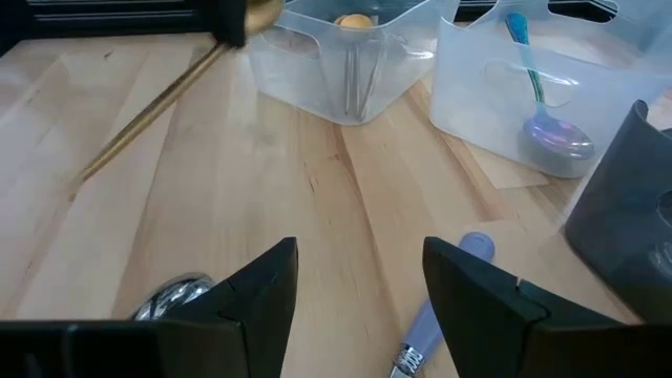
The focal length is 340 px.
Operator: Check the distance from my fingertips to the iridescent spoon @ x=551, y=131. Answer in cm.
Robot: I estimate 18.6 cm.
